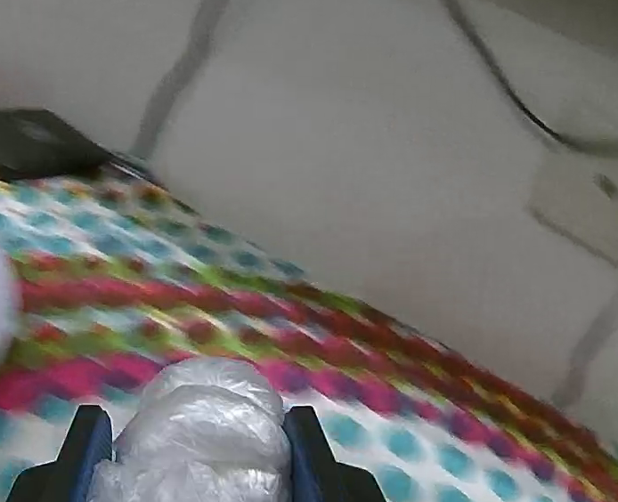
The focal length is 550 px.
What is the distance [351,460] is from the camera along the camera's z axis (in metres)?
0.260

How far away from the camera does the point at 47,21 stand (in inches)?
18.28

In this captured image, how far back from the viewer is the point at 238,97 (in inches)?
16.54

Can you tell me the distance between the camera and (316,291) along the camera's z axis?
405mm

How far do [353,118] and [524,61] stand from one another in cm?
13.3

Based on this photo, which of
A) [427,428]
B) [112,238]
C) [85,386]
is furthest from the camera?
[112,238]

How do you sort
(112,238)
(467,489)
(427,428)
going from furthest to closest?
(112,238)
(427,428)
(467,489)

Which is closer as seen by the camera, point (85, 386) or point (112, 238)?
point (85, 386)

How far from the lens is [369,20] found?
1.210ft

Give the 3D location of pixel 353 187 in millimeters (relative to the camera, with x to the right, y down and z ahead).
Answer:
(34, -47, 406)

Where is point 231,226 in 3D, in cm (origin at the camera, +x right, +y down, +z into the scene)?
(-6.3, -2.0, 45.1)

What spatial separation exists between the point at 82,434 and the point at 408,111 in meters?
0.333

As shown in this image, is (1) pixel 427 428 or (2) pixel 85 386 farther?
(1) pixel 427 428

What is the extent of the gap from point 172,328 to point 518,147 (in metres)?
0.258

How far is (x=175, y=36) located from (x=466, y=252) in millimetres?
286

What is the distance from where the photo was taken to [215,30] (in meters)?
0.411

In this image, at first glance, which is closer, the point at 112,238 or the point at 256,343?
the point at 256,343

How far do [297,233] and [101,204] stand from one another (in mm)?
155

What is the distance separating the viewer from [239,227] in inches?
17.67

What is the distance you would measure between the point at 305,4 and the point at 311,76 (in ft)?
0.185

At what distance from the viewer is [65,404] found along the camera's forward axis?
22.0cm

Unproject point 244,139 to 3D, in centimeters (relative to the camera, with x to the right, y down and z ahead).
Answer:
(-5.0, -8.9, 42.8)

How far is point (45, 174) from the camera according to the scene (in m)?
0.396
